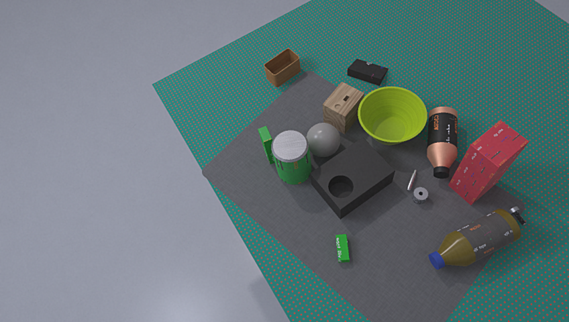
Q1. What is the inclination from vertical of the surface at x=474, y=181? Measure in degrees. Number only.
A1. 0

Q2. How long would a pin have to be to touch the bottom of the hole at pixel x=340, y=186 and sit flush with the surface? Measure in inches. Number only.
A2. 1.4

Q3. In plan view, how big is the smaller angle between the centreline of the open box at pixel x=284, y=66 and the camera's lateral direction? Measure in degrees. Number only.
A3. 39

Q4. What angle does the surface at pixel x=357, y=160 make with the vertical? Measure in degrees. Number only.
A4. 90

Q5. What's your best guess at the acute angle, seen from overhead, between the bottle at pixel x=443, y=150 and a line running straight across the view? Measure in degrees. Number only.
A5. 79

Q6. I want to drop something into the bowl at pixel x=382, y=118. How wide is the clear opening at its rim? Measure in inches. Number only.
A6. 5.2

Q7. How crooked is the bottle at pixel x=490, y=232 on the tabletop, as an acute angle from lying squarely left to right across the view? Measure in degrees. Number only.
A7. 25

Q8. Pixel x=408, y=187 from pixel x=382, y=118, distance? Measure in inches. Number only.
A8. 7.1

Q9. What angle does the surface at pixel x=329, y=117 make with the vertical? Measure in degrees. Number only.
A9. 0

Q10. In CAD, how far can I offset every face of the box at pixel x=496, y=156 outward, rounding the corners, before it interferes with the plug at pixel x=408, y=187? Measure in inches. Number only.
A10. 2.5

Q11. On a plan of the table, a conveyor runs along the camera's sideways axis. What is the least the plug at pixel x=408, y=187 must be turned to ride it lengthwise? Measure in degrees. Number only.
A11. 64

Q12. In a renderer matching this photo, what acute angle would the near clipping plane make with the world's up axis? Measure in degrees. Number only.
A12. 61

